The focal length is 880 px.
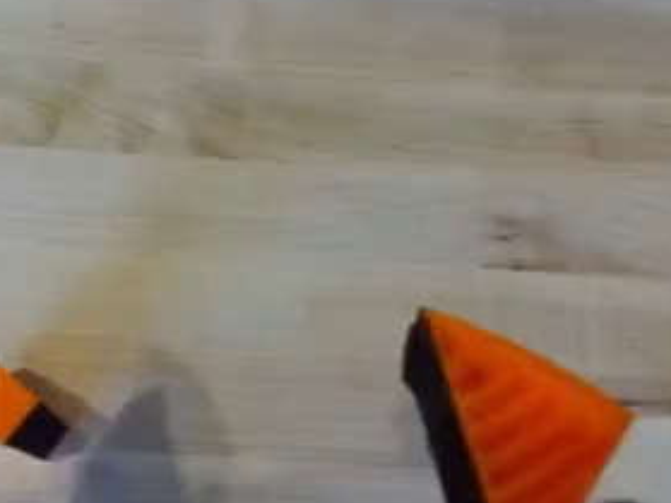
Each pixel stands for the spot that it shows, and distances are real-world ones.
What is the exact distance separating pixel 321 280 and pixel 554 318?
106 millimetres

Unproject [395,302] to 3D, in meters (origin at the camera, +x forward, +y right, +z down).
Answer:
(0.407, 0.026, 0.023)

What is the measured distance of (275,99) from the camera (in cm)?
42.7

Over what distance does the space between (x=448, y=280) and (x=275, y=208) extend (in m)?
0.085

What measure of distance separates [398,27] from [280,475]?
0.225m

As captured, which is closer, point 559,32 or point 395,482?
point 395,482

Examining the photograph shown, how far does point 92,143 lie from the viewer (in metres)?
0.406

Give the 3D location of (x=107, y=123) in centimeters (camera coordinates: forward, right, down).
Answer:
(40.9, -10.8, -6.1)

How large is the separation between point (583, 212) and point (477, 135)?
0.060 metres

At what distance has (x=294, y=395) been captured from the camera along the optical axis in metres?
0.386

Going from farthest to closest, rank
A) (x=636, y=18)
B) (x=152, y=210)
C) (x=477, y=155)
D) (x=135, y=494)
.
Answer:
1. (x=636, y=18)
2. (x=477, y=155)
3. (x=152, y=210)
4. (x=135, y=494)

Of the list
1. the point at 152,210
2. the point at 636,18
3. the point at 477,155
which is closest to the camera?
the point at 152,210

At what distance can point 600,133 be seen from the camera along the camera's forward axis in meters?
0.449

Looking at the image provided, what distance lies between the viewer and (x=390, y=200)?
0.421 m

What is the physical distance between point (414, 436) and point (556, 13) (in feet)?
0.737

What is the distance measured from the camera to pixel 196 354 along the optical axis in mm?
384

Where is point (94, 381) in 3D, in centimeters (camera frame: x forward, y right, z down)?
(37.3, -10.5, 5.7)

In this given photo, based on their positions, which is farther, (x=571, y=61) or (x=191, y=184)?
(x=571, y=61)

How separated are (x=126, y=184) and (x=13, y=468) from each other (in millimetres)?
138

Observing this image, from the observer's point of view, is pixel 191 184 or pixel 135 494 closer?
pixel 135 494

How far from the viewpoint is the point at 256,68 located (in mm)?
430

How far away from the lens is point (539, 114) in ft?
1.466

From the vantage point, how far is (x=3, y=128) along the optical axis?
0.400 metres
